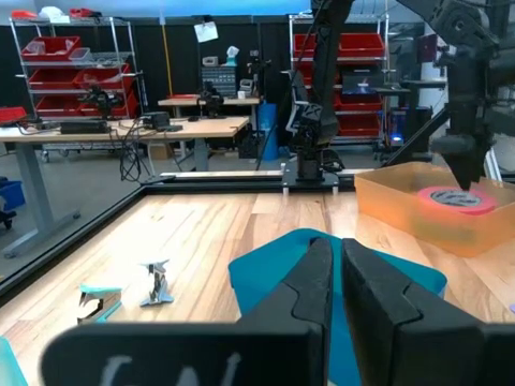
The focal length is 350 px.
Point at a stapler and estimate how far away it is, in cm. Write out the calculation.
Pixel: (106, 295)
Edge pixels: (79, 303), (119, 306)
Span in pixels = √((119 - 79)² + (306 - 303)²) = 40 px
Real span ≈ 4.8 cm
Depth = focal length · real span / span in pixels = 350 · 4.8 / 40 = 42.0 cm
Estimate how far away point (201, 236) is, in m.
0.566
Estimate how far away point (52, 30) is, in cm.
410.2
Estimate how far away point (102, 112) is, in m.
2.440
